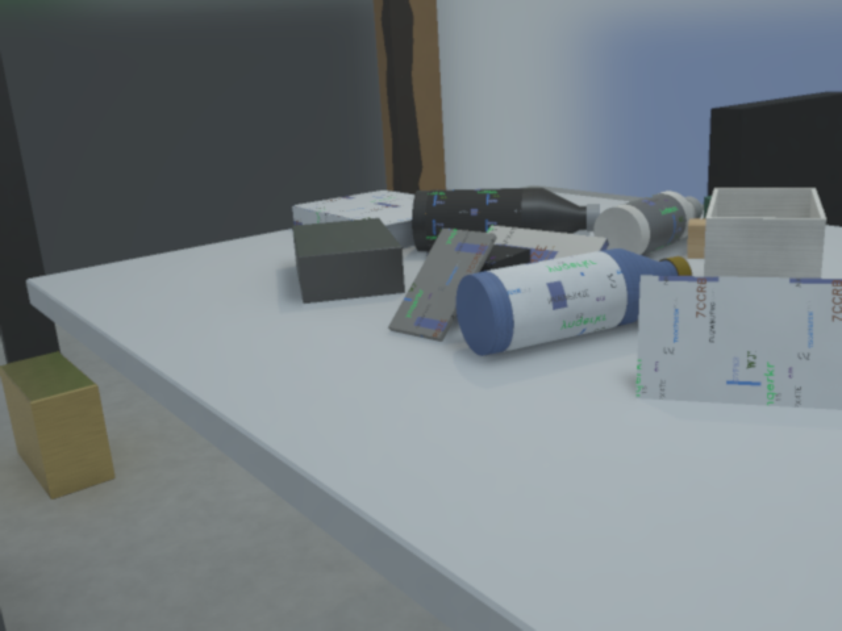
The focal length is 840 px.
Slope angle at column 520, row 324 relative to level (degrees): 85 degrees
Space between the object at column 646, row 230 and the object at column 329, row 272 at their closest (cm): 20.5 centimeters
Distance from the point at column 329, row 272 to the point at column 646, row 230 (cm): 31.2 centimeters
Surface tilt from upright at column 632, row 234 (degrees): 0 degrees
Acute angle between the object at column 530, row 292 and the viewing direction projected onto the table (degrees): 66 degrees
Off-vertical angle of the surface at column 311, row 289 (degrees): 0 degrees
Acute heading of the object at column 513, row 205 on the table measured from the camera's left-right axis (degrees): 12 degrees
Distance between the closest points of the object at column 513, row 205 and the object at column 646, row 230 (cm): 1.0 centimeters
